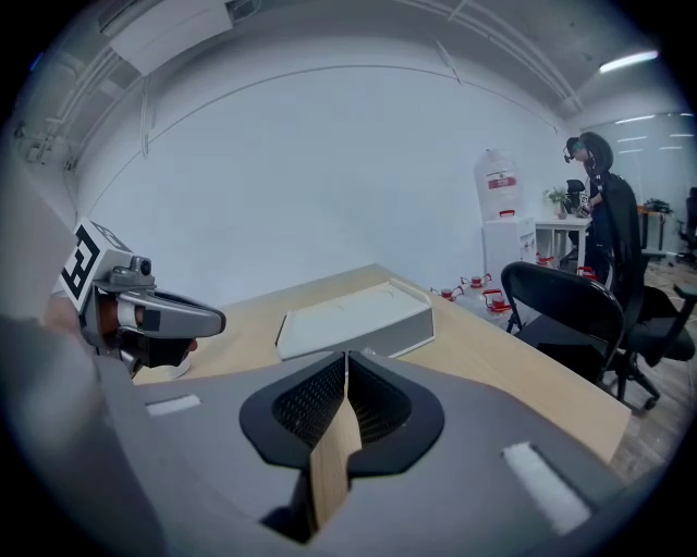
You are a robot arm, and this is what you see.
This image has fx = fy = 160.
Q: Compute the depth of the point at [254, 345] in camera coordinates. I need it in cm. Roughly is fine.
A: The point at [254, 345] sits about 38 cm away.
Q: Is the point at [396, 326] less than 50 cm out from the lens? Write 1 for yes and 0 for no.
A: 1
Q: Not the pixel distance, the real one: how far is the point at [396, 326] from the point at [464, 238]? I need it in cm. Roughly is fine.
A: Best guess: 110 cm.
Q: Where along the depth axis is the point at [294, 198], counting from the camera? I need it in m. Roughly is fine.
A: Roughly 0.81 m from the viewpoint.
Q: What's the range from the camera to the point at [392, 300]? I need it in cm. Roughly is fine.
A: Roughly 29 cm.
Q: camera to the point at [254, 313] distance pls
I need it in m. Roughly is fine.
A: That's 0.61 m.
